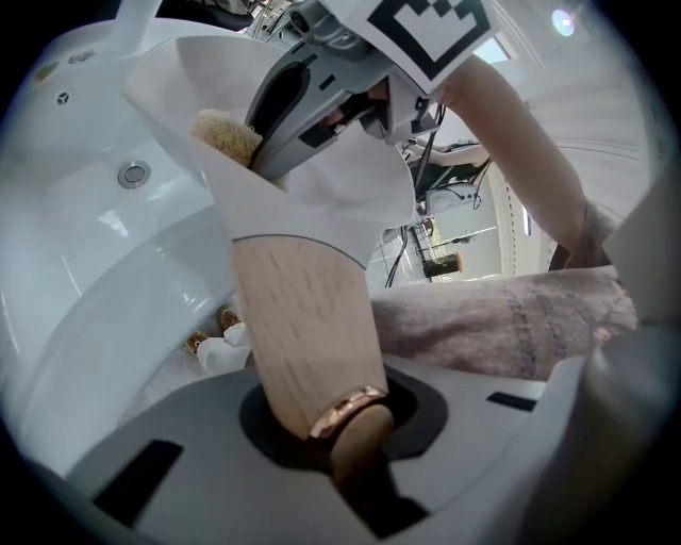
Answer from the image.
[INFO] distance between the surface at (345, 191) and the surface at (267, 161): 11.8 cm.
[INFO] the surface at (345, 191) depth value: 19.5 cm.
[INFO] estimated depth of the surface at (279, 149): 8.8 cm.
